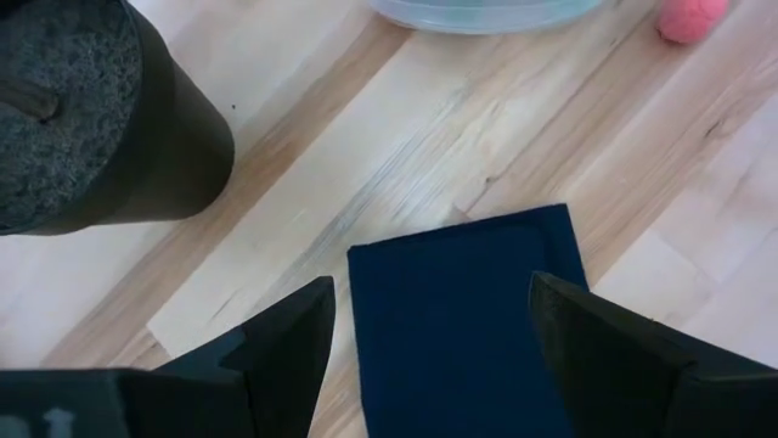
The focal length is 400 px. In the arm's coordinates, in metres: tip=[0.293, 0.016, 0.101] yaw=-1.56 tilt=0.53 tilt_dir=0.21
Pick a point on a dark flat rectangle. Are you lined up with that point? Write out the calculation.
Dark flat rectangle: pixel (468, 329)
Going straight down, the gripper lands at: (435, 290)
Error right in the picture ≈ 0.017 m
Error up in the picture ≈ -0.020 m
Picture right, in the arm's axes = (cos(yaw), sin(yaw)) = (cos(-1.56), sin(-1.56)) = (0.011, -1.000)
Picture up, in the arm's axes = (-sin(yaw), cos(yaw)) = (1.000, 0.011)
Move = error right × picture right + error up × picture up = 0.017 × (0.011, -1.000) + (-0.020) × (1.000, 0.011) = (-0.020, -0.017) m
New position = tip + move = (0.293, 0.016) + (-0.020, -0.017) = (0.273, -0.001) m
Distance to move = √((-0.020)² + (-0.017)²) = 0.026 m
Lined up (within 0.02 m)? 0.026 ≥ 0.02, so no
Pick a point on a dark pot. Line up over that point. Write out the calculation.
Dark pot: pixel (110, 122)
Going straight down, the gripper lands at: (435, 290)
Error right in the picture ≈ -0.139 m
Error up in the picture ≈ 0.075 m
Picture right, in the arm's axes = (cos(yaw), sin(yaw)) = (cos(-1.56), sin(-1.56)) = (0.011, -1.000)
Picture up, in the arm's axes = (-sin(yaw), cos(yaw)) = (1.000, 0.011)
Move = error right × picture right + error up × picture up = -0.139 × (0.011, -1.000) + 0.075 × (1.000, 0.011) = (0.073, 0.140) m
New position = tip + move = (0.293, 0.016) + (0.073, 0.140) = (0.366, 0.156) m
Distance to move = √(0.073² + 0.140²) = 0.158 m
Lined up before moving (within 0.02 m)? 0.158 ≥ 0.02, so no
